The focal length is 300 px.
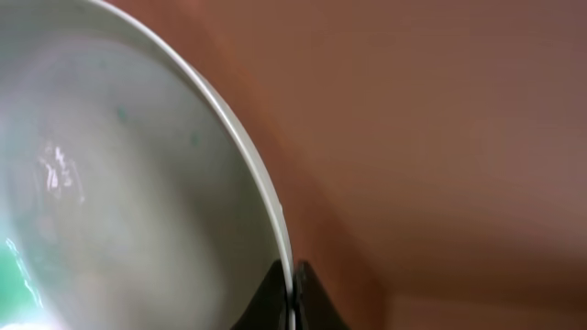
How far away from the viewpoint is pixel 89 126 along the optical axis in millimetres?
120

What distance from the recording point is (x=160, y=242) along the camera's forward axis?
12.0 cm

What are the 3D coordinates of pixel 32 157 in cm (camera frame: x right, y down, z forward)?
(-11.8, -0.3, 13.4)

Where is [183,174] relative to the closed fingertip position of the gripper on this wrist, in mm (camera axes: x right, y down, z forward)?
(-40, -31, 17)

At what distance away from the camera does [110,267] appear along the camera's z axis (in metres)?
0.128

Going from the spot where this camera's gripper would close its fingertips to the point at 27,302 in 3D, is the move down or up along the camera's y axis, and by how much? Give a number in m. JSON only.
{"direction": "down", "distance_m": 0.034}

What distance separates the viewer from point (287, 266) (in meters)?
0.085

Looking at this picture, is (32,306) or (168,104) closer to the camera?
(168,104)

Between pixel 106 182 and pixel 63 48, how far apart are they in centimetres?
5.6

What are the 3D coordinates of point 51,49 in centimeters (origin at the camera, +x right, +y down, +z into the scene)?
(-9.6, -4.6, 11.8)

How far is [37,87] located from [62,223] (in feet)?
0.198

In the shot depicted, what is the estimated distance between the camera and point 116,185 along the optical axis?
122mm

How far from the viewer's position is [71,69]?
0.386 feet

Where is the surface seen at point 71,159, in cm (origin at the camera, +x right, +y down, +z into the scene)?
(-9.5, -0.2, 12.7)

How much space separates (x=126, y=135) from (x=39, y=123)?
5.0 cm

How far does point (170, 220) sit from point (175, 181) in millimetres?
16

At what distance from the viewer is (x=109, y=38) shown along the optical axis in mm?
106

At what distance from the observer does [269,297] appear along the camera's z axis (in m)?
0.068

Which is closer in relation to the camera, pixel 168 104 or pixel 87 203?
pixel 168 104

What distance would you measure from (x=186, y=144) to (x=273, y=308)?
0.069 meters

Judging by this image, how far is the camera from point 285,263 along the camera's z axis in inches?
3.41

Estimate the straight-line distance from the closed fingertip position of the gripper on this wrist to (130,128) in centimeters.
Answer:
8.0

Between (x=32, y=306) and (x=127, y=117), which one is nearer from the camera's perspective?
(x=127, y=117)

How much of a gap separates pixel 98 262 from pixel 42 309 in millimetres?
52
